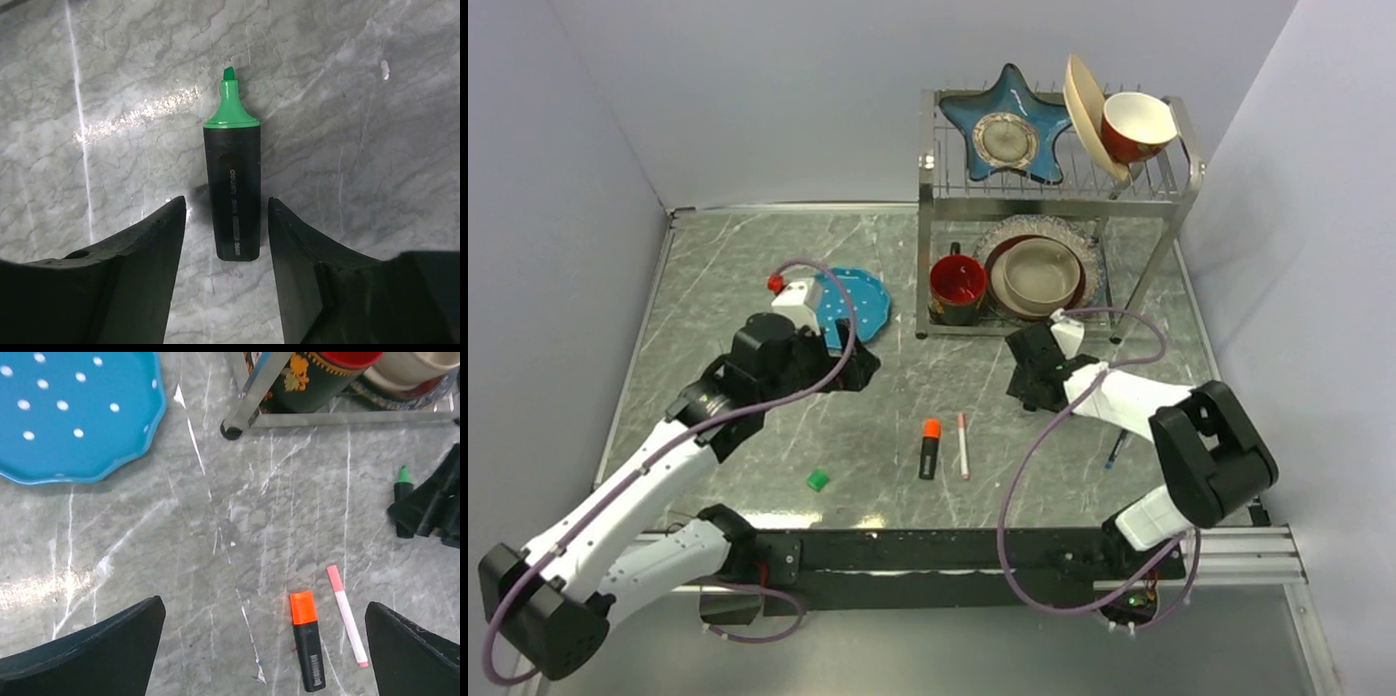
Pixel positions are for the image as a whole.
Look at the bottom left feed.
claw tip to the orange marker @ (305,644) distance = 22.6 centimetres
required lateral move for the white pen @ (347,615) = Right
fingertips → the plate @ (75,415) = 27.8 centimetres
